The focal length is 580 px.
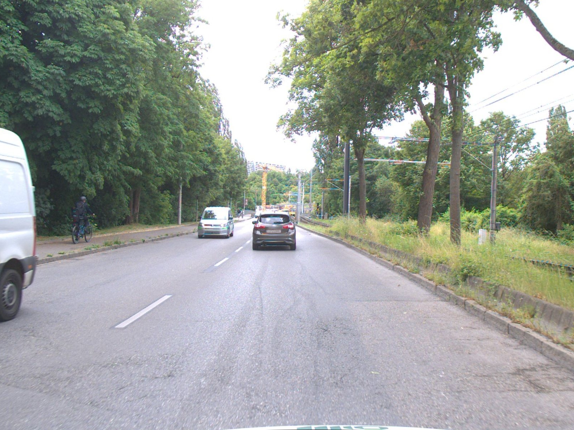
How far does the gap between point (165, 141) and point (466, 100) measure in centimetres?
2229

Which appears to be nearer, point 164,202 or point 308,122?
point 308,122

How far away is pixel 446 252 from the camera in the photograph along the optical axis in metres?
13.4

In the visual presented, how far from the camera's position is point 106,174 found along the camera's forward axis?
29250 mm

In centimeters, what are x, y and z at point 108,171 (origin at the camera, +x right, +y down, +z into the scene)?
(-893, -208, 2939)

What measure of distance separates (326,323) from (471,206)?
58.4 metres

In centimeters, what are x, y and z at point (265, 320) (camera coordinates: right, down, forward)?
(-30, 143, 821)

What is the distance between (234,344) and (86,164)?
19.9m

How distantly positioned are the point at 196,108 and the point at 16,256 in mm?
35080

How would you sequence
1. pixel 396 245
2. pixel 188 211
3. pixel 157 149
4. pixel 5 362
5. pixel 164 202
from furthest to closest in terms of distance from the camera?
pixel 188 211
pixel 164 202
pixel 157 149
pixel 396 245
pixel 5 362

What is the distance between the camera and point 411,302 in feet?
32.5

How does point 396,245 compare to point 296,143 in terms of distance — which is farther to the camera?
point 296,143

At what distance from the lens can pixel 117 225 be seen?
3843cm

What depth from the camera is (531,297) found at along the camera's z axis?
8.04 m

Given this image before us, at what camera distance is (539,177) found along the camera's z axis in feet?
138

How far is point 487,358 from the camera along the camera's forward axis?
606 cm

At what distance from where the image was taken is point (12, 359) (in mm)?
5969

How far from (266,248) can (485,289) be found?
1527cm

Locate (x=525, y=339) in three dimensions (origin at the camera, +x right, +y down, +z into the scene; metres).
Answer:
(2.90, 1.44, 6.94)

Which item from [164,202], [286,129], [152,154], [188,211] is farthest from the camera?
[188,211]

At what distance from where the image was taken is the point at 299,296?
34.7ft

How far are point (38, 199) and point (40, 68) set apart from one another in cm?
1483

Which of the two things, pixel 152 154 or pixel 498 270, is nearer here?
pixel 498 270
